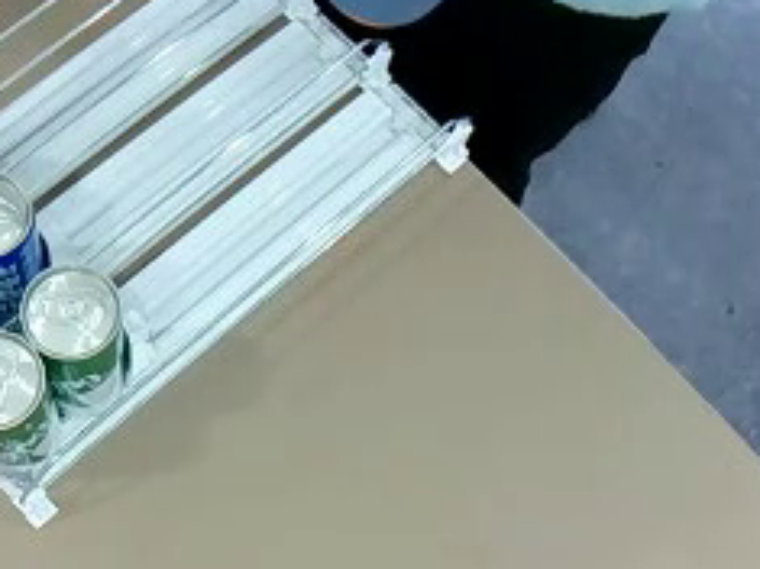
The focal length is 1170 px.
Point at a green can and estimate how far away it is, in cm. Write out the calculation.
Pixel: (72, 315)
Endpoints: (34, 347), (126, 329)
Size in the image = sqrt((126 - 34)**2 + (347 - 329)**2) = 94 px
Real size ~ 4.7 cm
Distance from the camera = focal length * real size / size in the image = 1170 * 4.7 / 94 = 58.5 cm
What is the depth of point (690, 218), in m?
1.788
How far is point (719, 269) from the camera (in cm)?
176.7
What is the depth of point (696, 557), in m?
0.710
